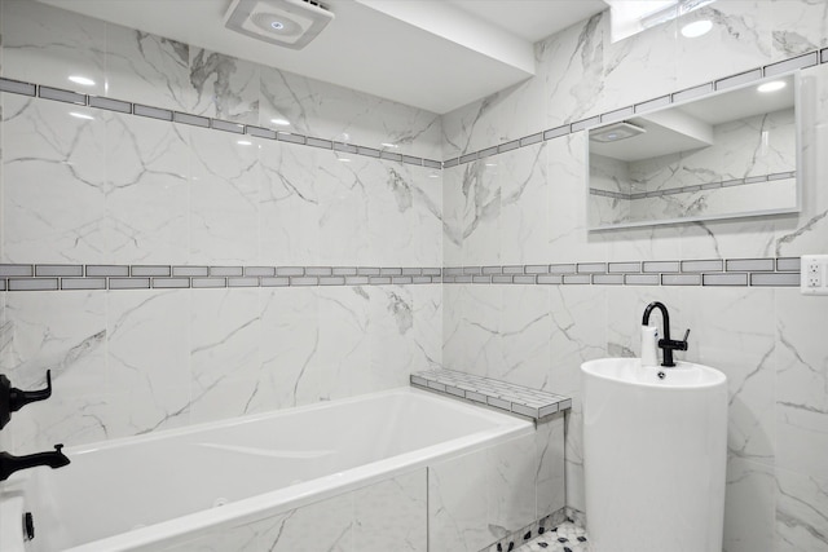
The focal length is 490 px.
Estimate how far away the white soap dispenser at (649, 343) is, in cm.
185.9
